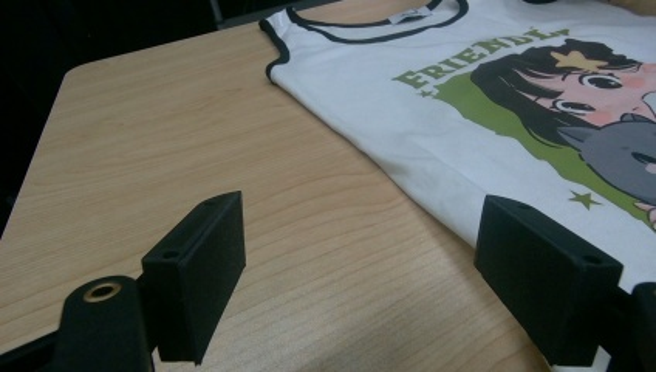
Which one is closer to the lens, the surface at (543,222) or the surface at (217,99), in this image? Answer: The surface at (543,222)
Is the separation between the surface at (334,62) and the camera under 500mm? True or false? Answer: True
Guess how far the surface at (339,196) is from the lens. Answer: ~180mm
How far away does the surface at (618,73) sit from the point where this was shot? Answer: ~239mm
Could you figure out which of the surface at (481,39) and the surface at (593,354) is farther away? Answer: The surface at (481,39)
Could you work out the distance between the surface at (217,99) and the surface at (593,354)? Answer: ~283mm
Using depth, how far is the surface at (481,39) from the surface at (543,222)? Answer: ~287mm
